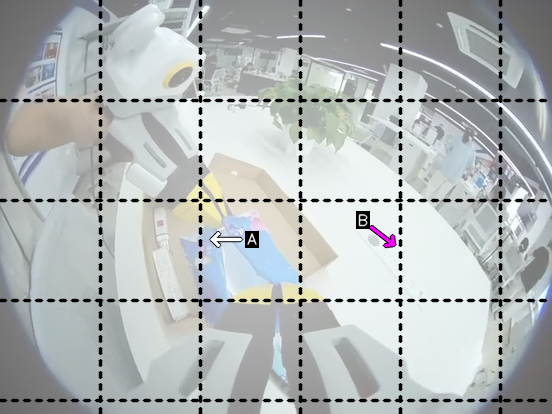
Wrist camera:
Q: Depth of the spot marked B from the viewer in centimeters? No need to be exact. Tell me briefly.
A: Maybe 44 cm.
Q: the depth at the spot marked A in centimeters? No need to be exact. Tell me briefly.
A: Approximately 15 cm.
